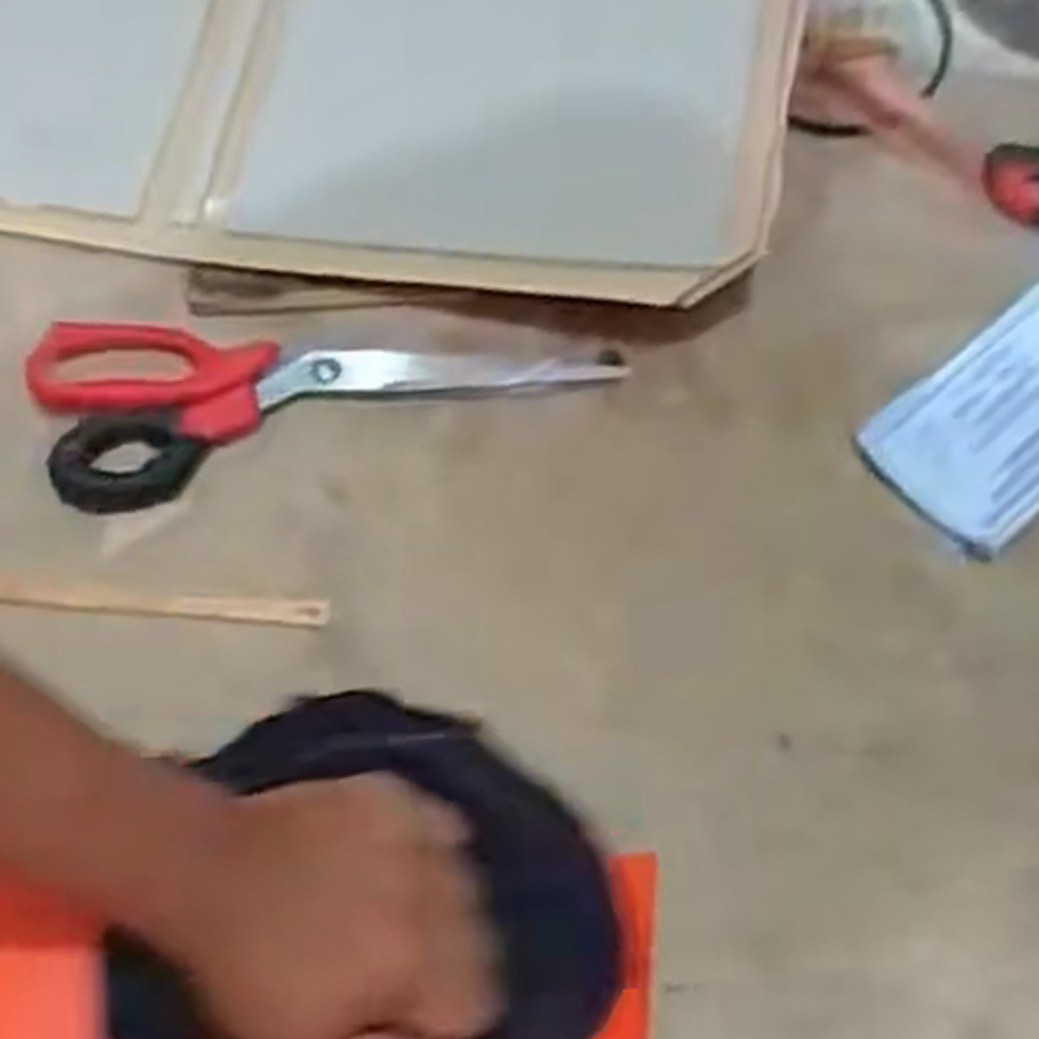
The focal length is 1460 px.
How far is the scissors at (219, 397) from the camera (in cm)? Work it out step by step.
Edges: (26, 378), (623, 378)
Actual size across the line of sight ≈ 23.7 cm
Size in the image = 623 - 26 = 597 px
Distance = focal length × actual size / size in the image = 1460 × 23.7 / 597 = 58.0 cm
